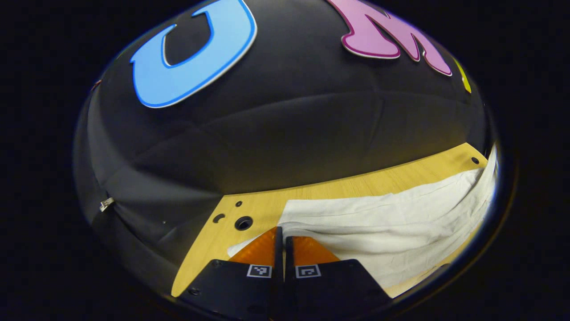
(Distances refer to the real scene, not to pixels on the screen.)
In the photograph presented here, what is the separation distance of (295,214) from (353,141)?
223 mm

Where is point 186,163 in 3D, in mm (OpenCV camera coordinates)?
(-272, -1, 324)

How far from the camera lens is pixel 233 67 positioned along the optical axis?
161 millimetres

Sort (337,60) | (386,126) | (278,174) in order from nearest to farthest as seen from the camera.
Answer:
1. (337,60)
2. (386,126)
3. (278,174)

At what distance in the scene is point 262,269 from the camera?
61 mm

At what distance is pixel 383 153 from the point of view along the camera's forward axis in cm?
28.7

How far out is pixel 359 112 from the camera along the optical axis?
21.4cm

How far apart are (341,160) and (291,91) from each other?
207 mm

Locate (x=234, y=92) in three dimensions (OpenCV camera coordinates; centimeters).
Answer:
(-8.2, -13.1, 19.5)

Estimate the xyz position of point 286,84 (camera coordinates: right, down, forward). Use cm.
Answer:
(0.1, -13.6, 18.7)

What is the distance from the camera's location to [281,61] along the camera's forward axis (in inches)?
6.20

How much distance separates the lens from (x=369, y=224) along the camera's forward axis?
218mm

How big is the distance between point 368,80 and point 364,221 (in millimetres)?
293

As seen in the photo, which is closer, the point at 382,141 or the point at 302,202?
the point at 382,141

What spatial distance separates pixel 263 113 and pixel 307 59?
125 millimetres

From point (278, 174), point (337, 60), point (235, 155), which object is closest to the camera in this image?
point (337, 60)

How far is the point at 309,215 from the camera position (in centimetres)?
29.8

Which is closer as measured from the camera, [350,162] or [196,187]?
[350,162]

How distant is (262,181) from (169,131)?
28.6 centimetres

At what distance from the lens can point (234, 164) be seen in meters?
0.330

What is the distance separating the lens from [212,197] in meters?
0.465

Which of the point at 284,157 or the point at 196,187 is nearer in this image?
the point at 284,157

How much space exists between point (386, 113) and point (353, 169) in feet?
0.605
